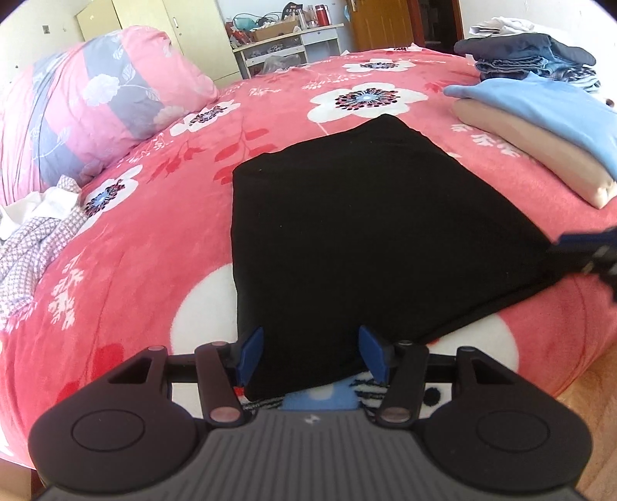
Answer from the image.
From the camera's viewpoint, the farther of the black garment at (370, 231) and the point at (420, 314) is the black garment at (370, 231).
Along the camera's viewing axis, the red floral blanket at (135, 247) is 304 millimetres out.
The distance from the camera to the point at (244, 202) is 267 millimetres.
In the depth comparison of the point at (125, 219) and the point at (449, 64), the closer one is the point at (125, 219).
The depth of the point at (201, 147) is 517 millimetres.
